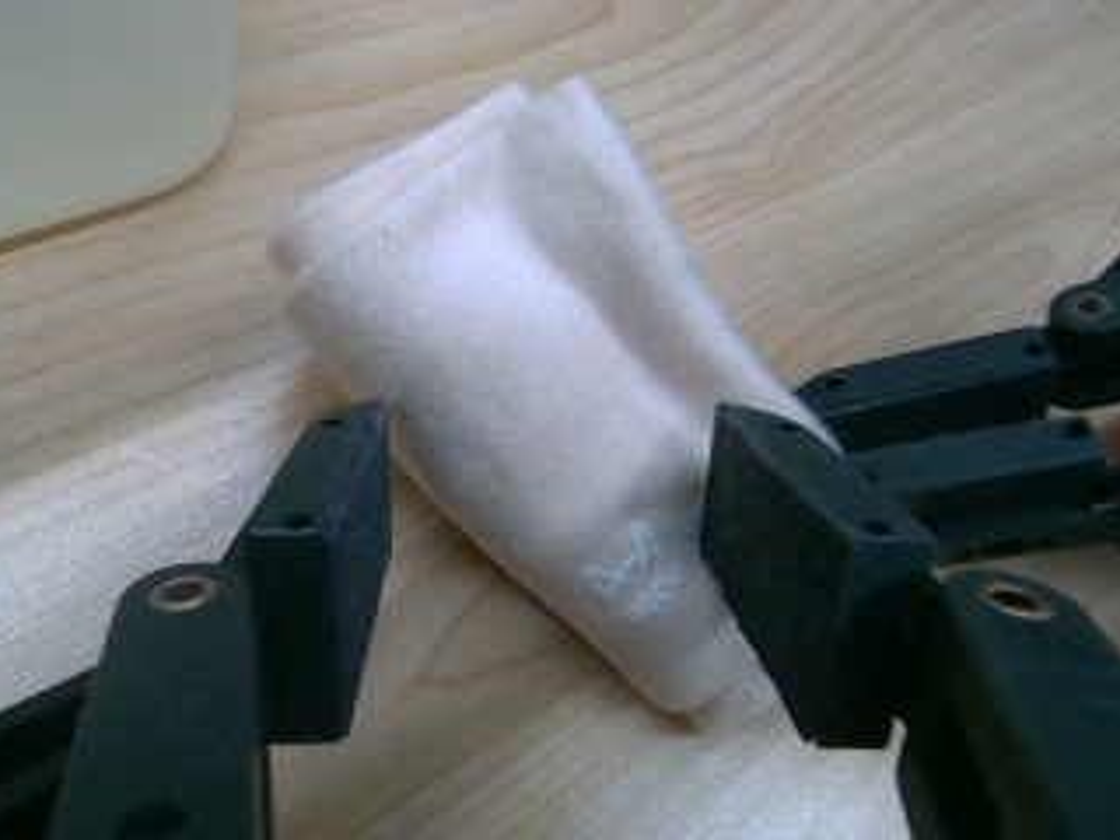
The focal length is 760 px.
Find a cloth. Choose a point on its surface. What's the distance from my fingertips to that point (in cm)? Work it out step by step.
Where the fingertips would meet: pixel (541, 471), depth ~ 11.4 cm
Cloth: pixel (498, 302), depth ~ 9.3 cm
Forward = object depth - fingertip depth = 9.3 - 11.4 = -2.1 cm
Right of the fingertips ~ -0.7 cm
Down from the fingertips ~ -2.2 cm
Distance = sqrt(forward**2 + right**2 + down**2) = sqrt((-2.1)**2 + (-0.7)**2 + (-2.2)**2) = 3.1 cm
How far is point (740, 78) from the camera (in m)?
0.208
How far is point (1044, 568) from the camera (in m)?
0.149
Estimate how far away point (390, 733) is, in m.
0.107
